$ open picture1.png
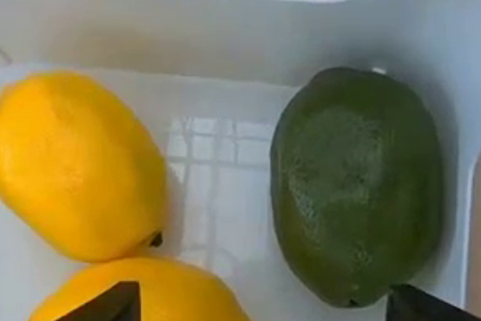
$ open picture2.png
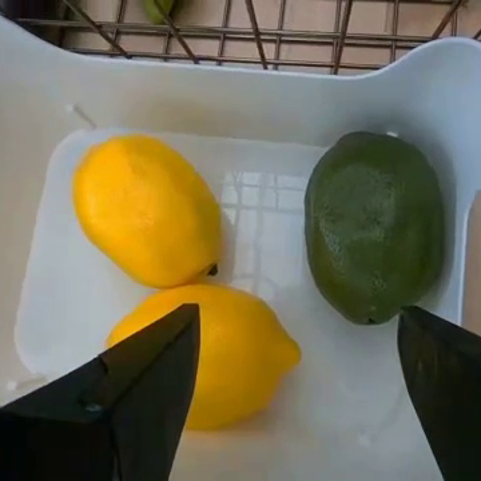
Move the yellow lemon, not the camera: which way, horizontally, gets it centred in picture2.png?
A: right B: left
A: right
